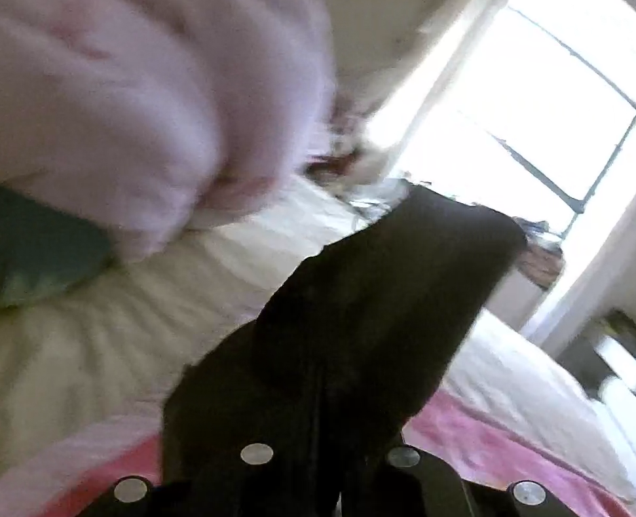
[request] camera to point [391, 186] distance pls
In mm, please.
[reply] 2710 millimeters
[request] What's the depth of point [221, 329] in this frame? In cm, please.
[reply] 55.1 centimeters
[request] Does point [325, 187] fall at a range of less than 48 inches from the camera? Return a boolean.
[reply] False
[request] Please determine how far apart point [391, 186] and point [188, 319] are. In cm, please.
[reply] 235.2 centimeters
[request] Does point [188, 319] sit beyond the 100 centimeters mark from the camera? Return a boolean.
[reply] False
